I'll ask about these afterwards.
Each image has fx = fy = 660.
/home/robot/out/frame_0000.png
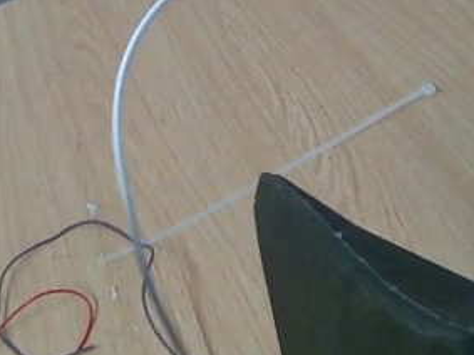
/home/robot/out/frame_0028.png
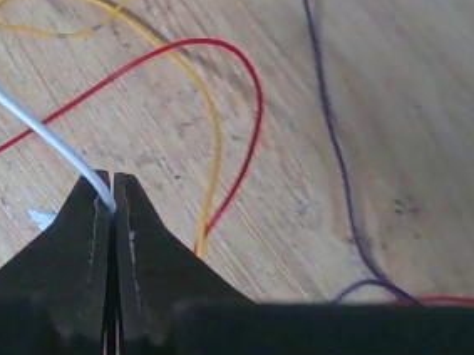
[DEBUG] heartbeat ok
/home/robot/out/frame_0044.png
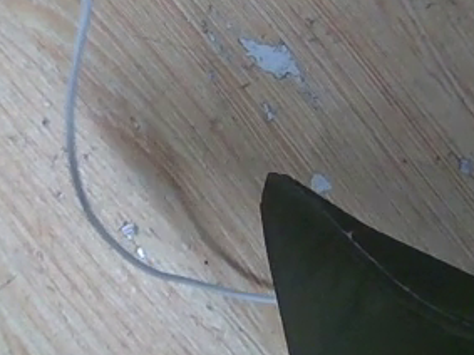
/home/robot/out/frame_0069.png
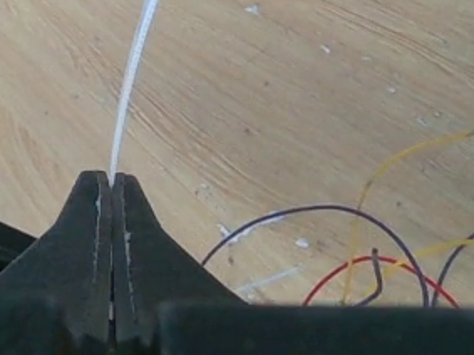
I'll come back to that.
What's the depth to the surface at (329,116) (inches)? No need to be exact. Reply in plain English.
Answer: 16 inches.
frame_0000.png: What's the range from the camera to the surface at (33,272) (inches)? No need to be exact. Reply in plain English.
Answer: It's 16 inches away.
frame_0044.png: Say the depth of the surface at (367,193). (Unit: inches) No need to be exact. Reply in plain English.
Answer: Maybe 7 inches.
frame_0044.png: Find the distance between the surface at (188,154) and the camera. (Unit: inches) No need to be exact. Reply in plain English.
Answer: It's roughly 7 inches from the lens.
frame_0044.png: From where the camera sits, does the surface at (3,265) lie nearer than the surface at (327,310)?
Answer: no
